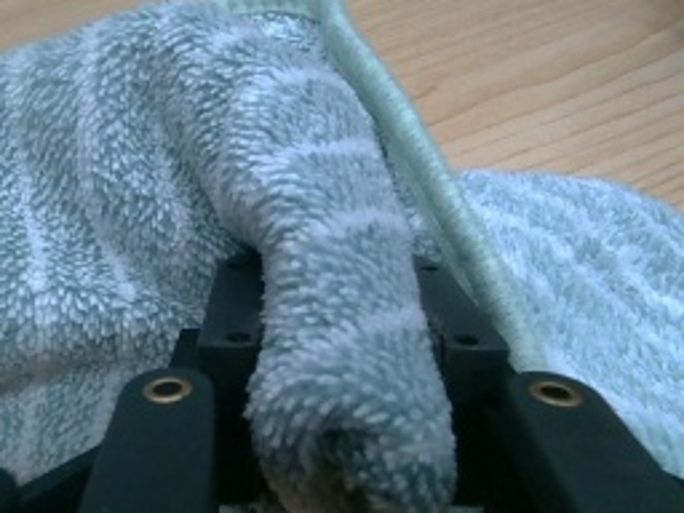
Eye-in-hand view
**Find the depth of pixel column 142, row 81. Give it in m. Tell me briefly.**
The distance between the lens and pixel column 142, row 81 is 0.109 m.

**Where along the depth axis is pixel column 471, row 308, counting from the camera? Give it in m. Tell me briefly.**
Pixel column 471, row 308 is at a depth of 0.090 m.

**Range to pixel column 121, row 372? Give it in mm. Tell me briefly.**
The distance from the camera to pixel column 121, row 372 is 95 mm.

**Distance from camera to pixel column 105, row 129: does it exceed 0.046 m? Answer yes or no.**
Yes.

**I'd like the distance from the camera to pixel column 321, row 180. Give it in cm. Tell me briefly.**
From the lens, pixel column 321, row 180 is about 9.4 cm away.

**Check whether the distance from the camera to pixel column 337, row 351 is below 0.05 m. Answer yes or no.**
No.

